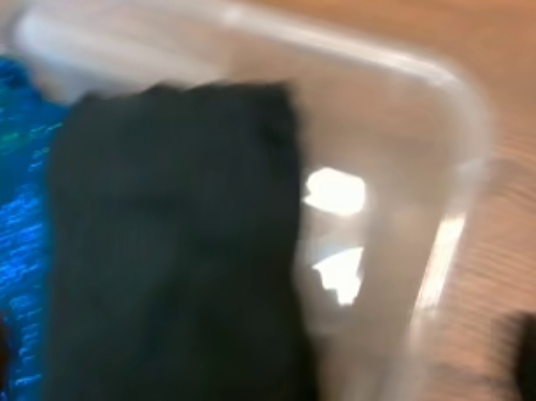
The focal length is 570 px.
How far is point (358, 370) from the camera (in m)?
0.28
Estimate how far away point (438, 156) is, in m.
0.30
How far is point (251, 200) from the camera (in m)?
0.20
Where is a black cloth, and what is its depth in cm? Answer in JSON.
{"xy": [183, 370], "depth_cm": 20.0}
